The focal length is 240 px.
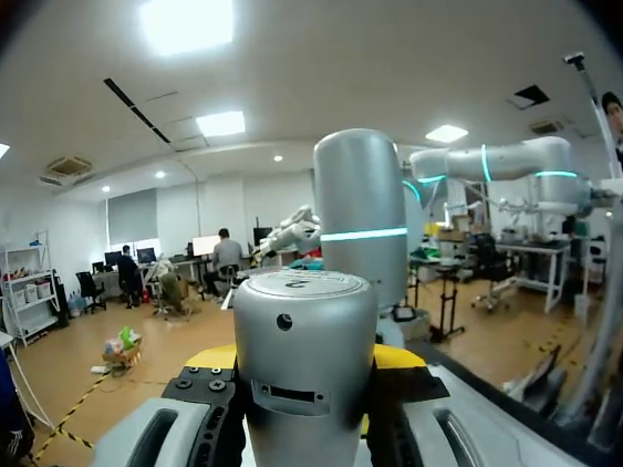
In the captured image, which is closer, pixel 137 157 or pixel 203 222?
pixel 137 157

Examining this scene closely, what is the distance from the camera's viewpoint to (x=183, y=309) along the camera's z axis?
3.026 meters

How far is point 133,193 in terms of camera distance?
413.7 centimetres

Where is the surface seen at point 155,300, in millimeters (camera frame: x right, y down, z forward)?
(-2896, 1202, 3518)

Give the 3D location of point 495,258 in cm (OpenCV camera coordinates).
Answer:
(243.1, 29.0, 239.0)

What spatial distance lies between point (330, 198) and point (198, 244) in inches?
173.12

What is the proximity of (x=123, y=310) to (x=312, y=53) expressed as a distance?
493.4cm

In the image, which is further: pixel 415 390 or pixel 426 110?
pixel 426 110

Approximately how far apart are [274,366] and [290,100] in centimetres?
287.4

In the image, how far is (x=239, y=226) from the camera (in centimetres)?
458.0

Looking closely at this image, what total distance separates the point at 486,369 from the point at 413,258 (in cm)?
134.2

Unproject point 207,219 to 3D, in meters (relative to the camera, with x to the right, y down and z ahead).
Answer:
(-2.119, -0.301, 4.455)

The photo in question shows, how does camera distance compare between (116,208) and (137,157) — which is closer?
(137,157)

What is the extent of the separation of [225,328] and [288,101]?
288.4 cm

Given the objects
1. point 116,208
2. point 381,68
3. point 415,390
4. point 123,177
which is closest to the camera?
point 415,390

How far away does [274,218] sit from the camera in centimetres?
475.1

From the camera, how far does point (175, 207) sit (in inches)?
170.21

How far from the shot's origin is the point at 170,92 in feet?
5.583

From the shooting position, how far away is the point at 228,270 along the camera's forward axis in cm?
351.8

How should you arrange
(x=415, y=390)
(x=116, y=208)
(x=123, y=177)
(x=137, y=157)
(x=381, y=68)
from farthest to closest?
(x=116, y=208) > (x=123, y=177) > (x=137, y=157) > (x=381, y=68) > (x=415, y=390)

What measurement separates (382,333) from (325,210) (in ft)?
0.472

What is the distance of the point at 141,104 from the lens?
5.500 feet

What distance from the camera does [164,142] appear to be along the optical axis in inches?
108.43
